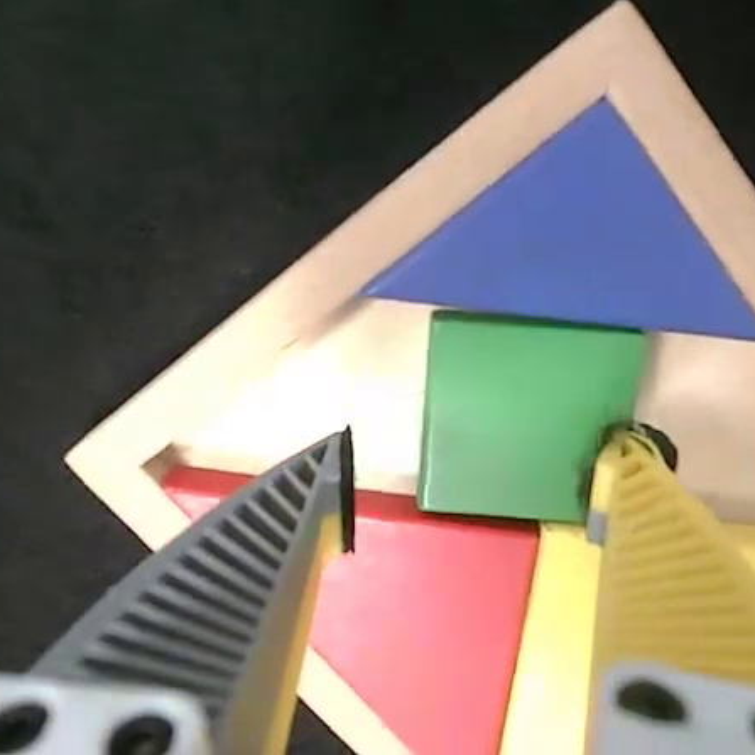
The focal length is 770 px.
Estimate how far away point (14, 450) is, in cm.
14.7
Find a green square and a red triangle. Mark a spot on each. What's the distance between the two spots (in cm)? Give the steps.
Green square: pixel (522, 391), depth ~ 12.9 cm
Red triangle: pixel (418, 612), depth ~ 14.5 cm
Difference in the image plane ~ 4.6 cm
Depth difference = 14.5 - 12.9 = 1.6 cm
Total distance = sqrt(difference in the image plane**2 + depth difference**2) = sqrt(4.6**2 + 1.6**2) = 4.9 cm
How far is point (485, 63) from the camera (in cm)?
12.1
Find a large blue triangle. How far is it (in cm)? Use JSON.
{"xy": [583, 238], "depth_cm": 12.0}
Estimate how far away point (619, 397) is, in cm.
12.9
